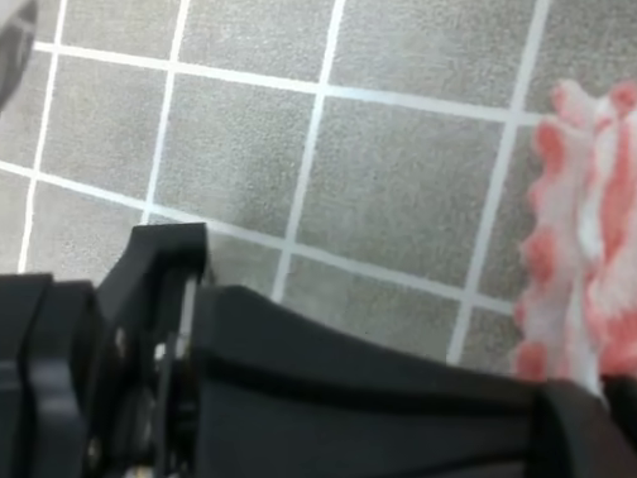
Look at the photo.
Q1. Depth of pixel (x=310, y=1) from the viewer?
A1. Somewhere near 18.5 centimetres.

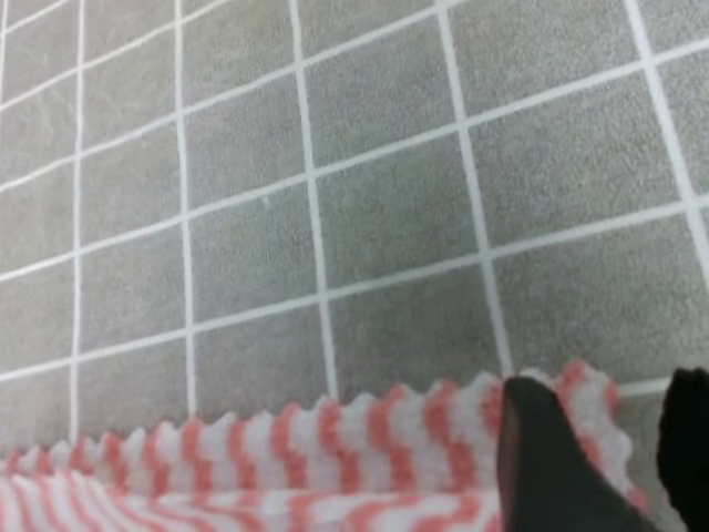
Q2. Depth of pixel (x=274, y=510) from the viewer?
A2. Somewhere near 17.3 centimetres.

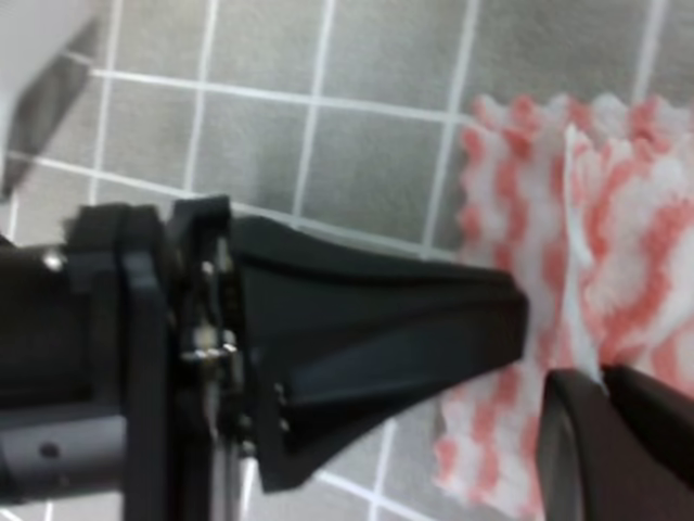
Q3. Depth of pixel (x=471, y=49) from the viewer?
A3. Somewhere near 18.4 centimetres.

